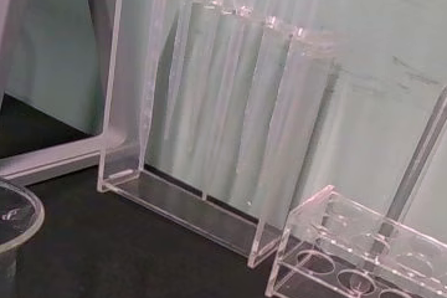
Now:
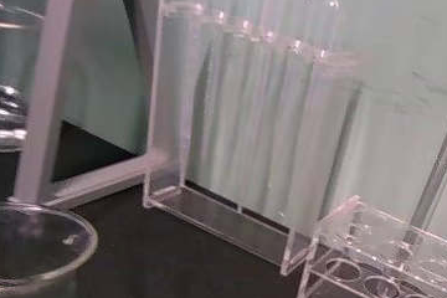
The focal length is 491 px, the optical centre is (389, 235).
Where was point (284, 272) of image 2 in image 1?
[252, 264]
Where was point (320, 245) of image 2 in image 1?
[291, 236]
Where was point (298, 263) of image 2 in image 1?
[267, 255]
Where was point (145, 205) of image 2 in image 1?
[100, 189]
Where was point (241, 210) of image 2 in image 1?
[205, 197]
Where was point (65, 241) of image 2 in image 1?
[5, 216]
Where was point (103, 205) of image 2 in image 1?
[51, 187]
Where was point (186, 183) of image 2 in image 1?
[145, 167]
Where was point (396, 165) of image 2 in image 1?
[373, 155]
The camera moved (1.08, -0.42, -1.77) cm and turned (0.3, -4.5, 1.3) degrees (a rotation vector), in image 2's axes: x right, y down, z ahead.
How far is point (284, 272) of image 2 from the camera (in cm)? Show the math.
Match in image 1: (252, 264)
Lens distortion: small
Corrected for the turn = (252, 264) rotated by (-0.3, 4.5, -1.3) degrees = (293, 269)
Shift in x = 293 - 284 = 9 px, too small to triangulate
Depth by eye: about 41.6 cm
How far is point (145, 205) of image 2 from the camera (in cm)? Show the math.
Match in image 1: (100, 189)
Lens distortion: small
Corrected for the turn = (100, 189) rotated by (-0.3, 4.5, -1.3) degrees = (149, 199)
Shift in y = 199 - 205 = -6 px, too small to triangulate
Depth by eye: about 44.2 cm
